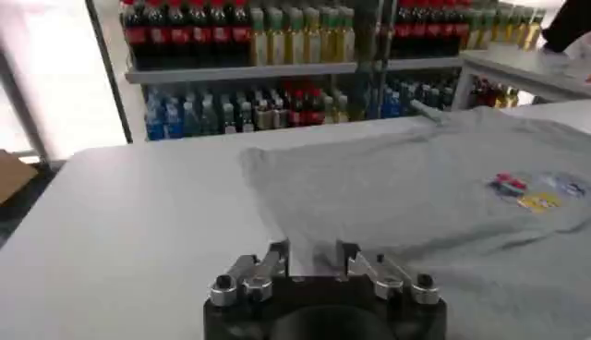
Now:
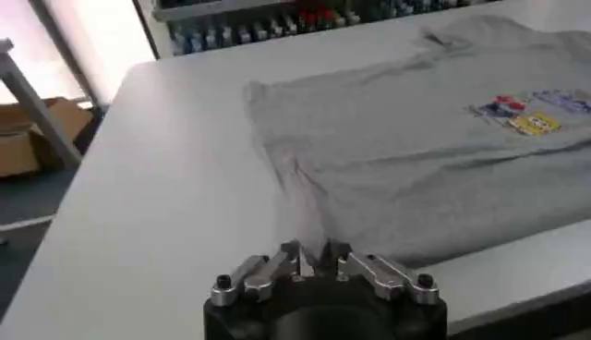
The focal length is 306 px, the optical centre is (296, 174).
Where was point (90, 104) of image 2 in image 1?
[37, 160]
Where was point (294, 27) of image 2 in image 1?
[279, 101]
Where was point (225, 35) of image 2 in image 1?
[205, 103]
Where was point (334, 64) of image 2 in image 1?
[357, 173]
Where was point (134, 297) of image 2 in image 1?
out of view
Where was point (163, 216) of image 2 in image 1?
out of view
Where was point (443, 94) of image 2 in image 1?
[524, 241]
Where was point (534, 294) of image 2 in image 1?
out of view
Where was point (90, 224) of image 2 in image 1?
out of view
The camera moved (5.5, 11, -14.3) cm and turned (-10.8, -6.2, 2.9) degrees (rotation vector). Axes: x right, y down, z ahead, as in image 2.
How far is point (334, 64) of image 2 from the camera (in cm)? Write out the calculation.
Match in image 1: (357, 173)
Lens distortion: small
With the camera's turn undone = (357, 173) rotated by (10.8, 6.2, -2.9) degrees = (392, 110)
Disparity in x = 392 - 334 = 58 px
Pixels from centre = 392 - 296 = 96 px
Depth = (focal length × move right - pixels from centre × move ahead) / disparity = (306 × 5.5 - 96 × (-14.3)) / 58 = (1683 - (-1372.8)) / 58 = 3055.8 / 58 = 52.7 cm
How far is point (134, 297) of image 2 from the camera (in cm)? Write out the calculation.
Match in image 1: out of view, so can't triangulate
Depth ≈ 24.4 cm
